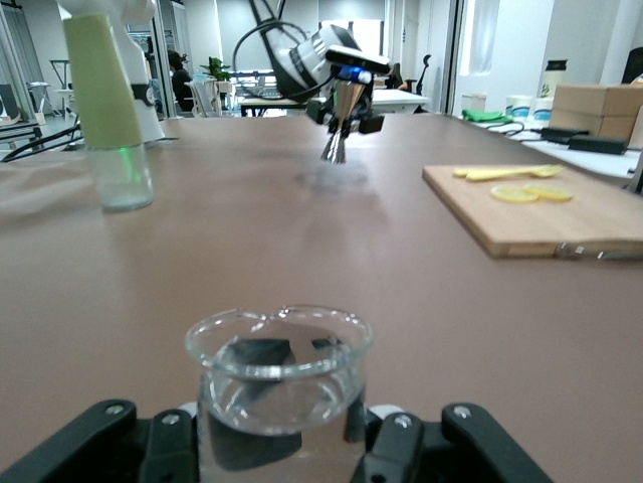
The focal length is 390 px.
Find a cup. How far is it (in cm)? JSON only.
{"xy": [279, 418], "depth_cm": 9.8}
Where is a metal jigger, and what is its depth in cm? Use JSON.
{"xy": [347, 91], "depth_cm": 57.6}
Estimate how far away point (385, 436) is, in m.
0.107
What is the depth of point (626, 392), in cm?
21.7
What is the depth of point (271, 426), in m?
0.097
